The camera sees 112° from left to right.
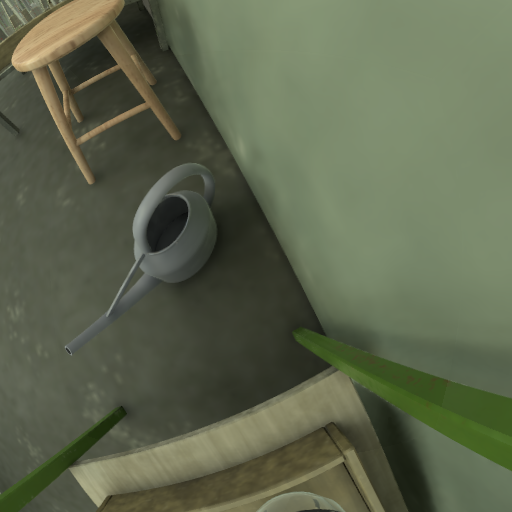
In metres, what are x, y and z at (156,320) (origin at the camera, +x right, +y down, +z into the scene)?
(-0.260, 0.168, 0.638)

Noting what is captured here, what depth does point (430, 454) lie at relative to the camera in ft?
0.939

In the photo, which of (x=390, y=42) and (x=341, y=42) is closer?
(x=390, y=42)

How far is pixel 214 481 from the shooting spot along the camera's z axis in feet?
0.934

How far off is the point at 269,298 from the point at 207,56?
2.015ft

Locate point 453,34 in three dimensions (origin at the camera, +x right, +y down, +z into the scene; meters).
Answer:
(0.106, -0.119, 0.075)

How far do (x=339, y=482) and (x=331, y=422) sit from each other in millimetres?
124

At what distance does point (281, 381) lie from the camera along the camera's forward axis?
24.68 inches

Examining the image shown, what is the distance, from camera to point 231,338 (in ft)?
2.102

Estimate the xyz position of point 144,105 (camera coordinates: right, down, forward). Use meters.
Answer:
(-0.294, -0.397, 0.570)

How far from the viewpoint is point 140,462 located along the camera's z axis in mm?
306

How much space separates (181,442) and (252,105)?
56.1 cm

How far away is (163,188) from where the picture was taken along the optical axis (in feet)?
1.273

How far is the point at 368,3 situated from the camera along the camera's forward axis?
107 mm

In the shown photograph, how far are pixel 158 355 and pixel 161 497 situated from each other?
390mm

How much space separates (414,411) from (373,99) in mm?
248

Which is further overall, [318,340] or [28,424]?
[28,424]

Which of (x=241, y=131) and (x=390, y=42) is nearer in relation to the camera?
(x=390, y=42)

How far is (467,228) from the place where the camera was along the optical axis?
5.49 inches

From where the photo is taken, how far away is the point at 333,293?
0.468 metres

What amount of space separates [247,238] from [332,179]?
0.414 meters

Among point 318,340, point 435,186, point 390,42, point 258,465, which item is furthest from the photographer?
point 318,340

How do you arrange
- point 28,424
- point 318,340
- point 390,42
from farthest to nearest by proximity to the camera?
point 28,424 > point 318,340 > point 390,42
